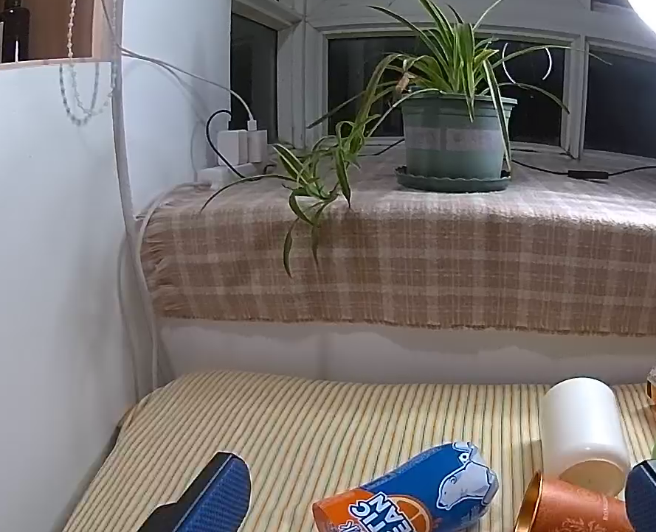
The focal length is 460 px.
dist the blue can-shaped cup near (410, 519) to the smooth white cup near (584, 430)? approx. 5.8 inches
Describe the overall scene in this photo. A surface covered in striped fabric has a few cup-like containers on its right side, with dark blue gripper tips showing at the bottom edge. Behind it is a ledge draped with a checked, fringed cloth, where a potted plant sits near some plugs and cables. The windows behind the ledge are dark, and a plain white wall is on the left.
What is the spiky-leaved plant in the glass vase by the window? The plant by the window looks like a spider plant, but it is in a green pot rather than a glass vase.
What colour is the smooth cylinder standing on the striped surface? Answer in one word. White
Depth comparison between the blue can-shaped cup near (410, 519) and the surface at (313, 189): which is farther? the surface at (313, 189)
